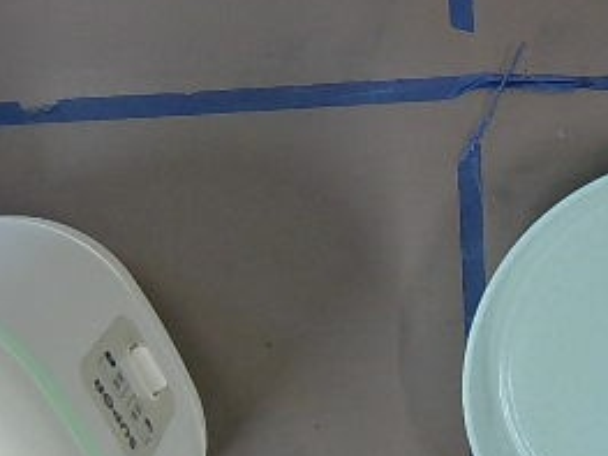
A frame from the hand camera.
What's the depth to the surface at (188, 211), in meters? 0.476
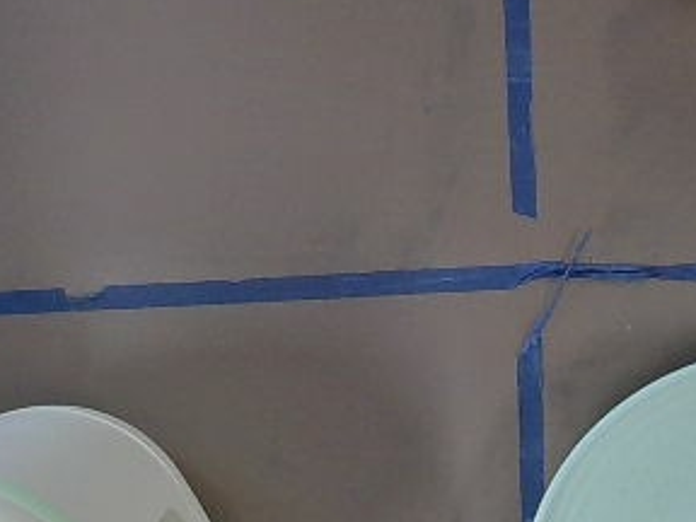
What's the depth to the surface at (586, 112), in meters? 0.448
